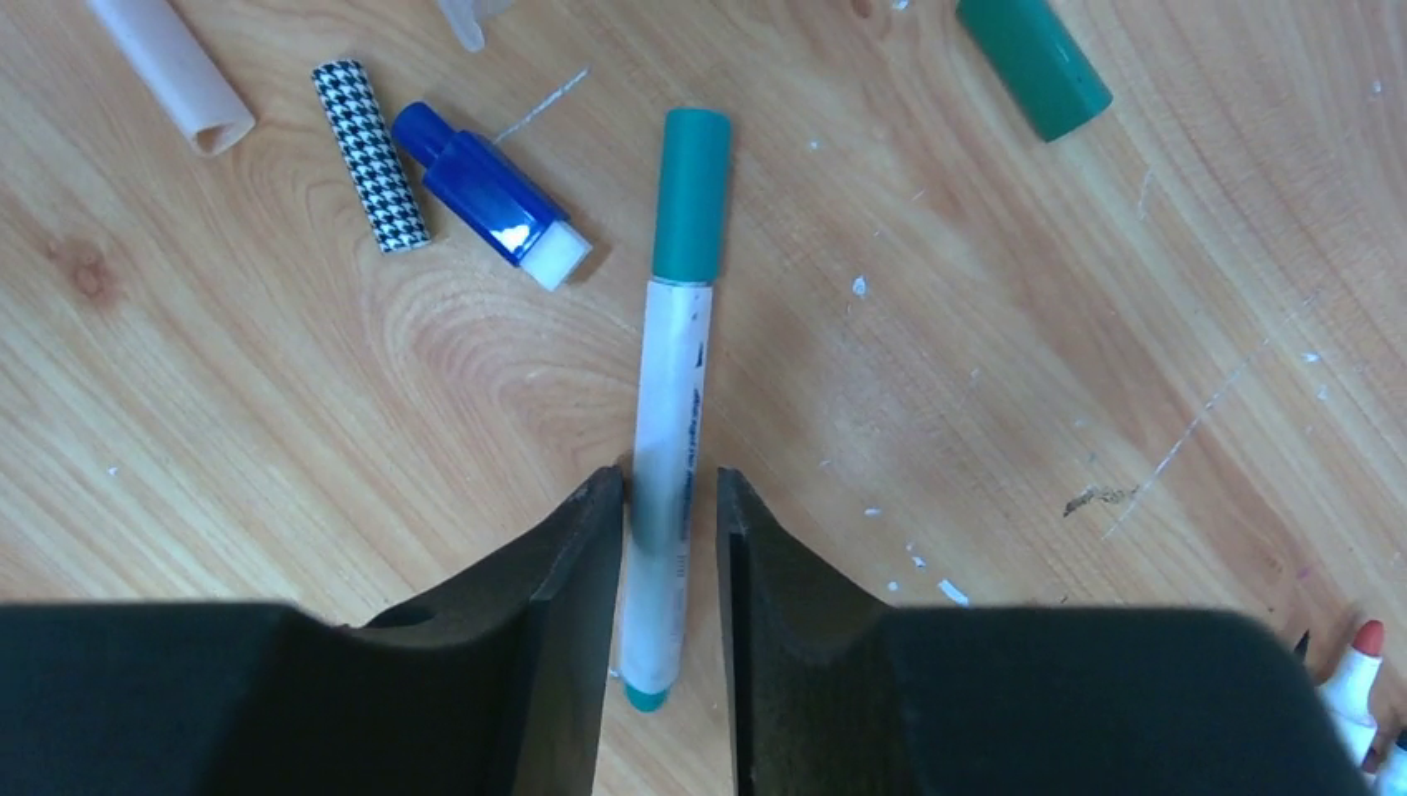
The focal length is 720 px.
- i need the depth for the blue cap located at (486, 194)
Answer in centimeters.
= 13.0
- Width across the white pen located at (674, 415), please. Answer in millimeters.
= 12
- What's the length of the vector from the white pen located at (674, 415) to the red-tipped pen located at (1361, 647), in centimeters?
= 14.9
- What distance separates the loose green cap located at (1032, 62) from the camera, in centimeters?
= 12.2
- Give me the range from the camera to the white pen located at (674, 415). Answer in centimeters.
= 14.0
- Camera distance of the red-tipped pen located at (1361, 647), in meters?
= 0.146
